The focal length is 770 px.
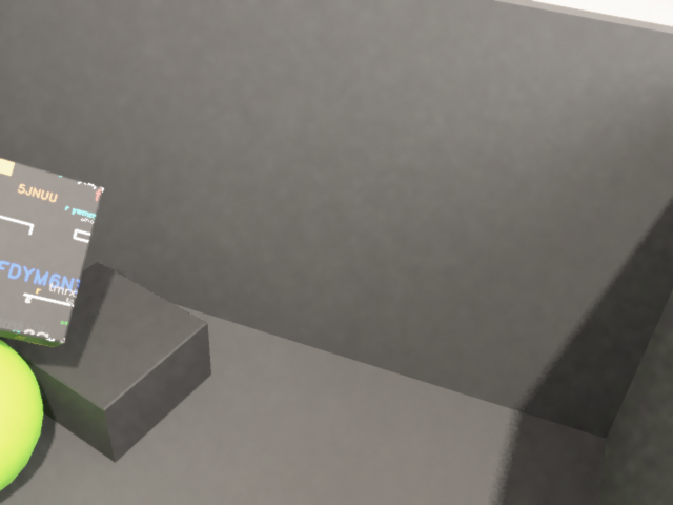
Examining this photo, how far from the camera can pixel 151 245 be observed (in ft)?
1.452

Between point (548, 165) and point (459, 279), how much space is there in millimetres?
78

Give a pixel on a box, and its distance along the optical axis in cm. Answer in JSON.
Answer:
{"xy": [118, 362], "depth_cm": 37.4}

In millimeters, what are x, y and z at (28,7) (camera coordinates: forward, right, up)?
(373, -149, 118)

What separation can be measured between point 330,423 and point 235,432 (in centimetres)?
5.0

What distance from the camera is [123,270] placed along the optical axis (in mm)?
465

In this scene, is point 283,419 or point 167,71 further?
point 283,419

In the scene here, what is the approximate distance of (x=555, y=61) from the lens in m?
0.298

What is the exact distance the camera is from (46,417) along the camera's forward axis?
39.7 cm

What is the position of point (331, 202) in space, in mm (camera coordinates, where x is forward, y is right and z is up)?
(378, -2, 25)

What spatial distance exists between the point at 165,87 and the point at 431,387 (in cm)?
21.2

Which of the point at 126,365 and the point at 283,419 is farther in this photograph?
the point at 283,419

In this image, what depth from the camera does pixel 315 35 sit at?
0.328m

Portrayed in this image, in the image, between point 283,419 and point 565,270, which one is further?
point 283,419

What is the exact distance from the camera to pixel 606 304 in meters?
0.356

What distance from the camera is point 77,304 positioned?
1.323ft

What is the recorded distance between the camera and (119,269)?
0.466 m

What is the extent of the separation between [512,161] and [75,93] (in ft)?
0.733
